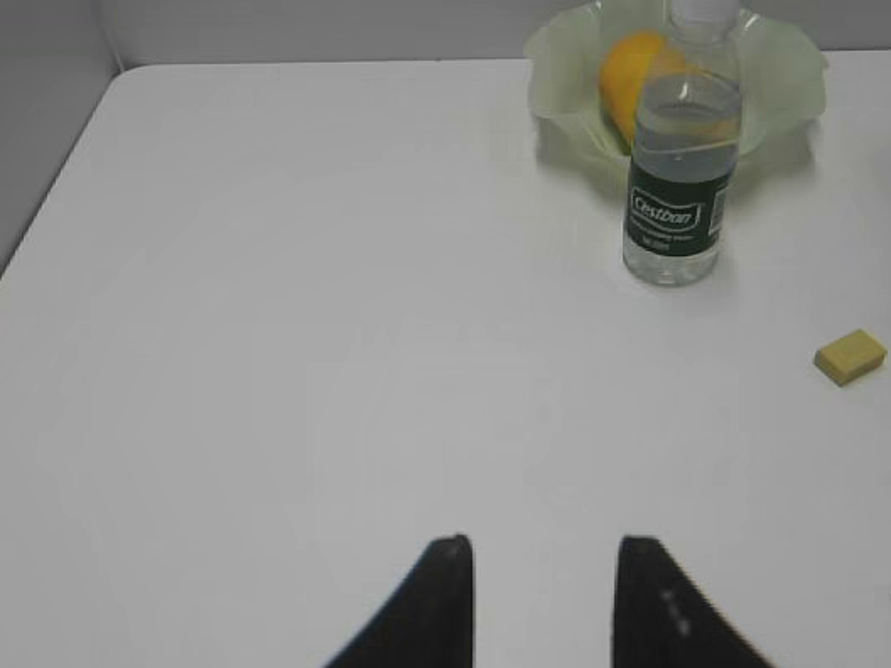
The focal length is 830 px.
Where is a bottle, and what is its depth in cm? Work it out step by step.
Position in the image: (689, 96)
Edges: (635, 136), (736, 147)
Size in the image = √((736 - 635)² + (147 - 136)²) = 102 px
Physical size ≈ 5.4 cm
Distance from the camera = focal length · physical size / size in the image = 830 · 5.4 / 102 = 43.9 cm
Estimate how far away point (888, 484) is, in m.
0.408
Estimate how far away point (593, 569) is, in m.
0.380
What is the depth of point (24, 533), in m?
0.394
